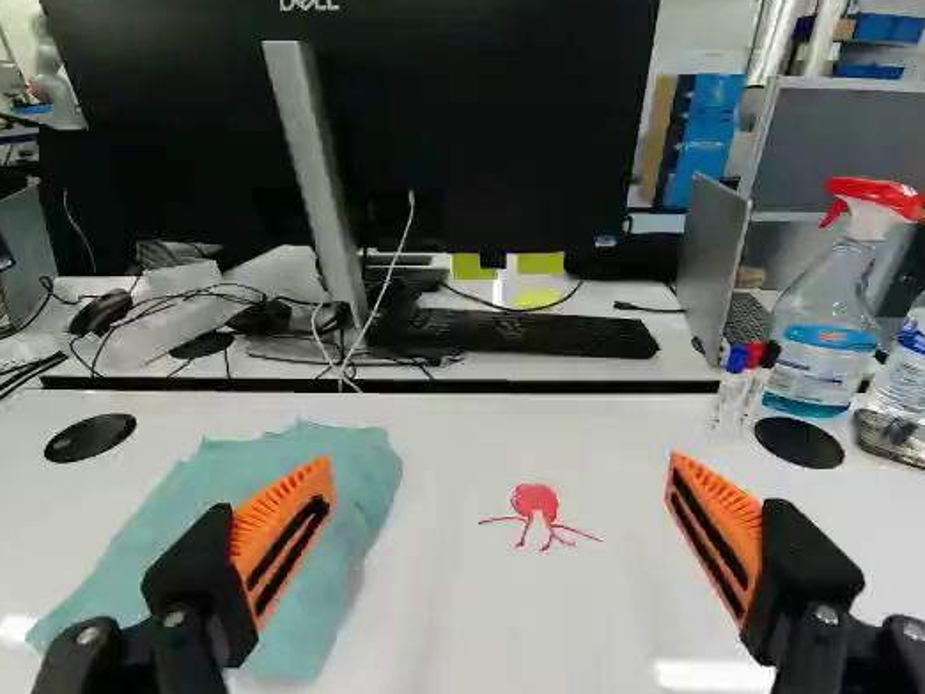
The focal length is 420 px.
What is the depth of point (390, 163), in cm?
56.2
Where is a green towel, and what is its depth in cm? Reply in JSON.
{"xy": [337, 574], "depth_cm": 32.7}
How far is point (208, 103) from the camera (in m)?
0.498
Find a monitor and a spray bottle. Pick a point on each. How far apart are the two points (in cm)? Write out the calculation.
Monitor: at (463, 92), depth ≈ 52.0 cm
Spray bottle: at (819, 340), depth ≈ 47.8 cm
Difference in the image plane ≈ 51.3 cm
Depth difference = 52.0 - 47.8 = 4.2 cm
Total distance = sqrt(difference in the image plane^2 + depth difference^2) = sqrt(51.3^2 + 4.2^2) = 51.5 cm
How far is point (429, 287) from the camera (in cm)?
85.8
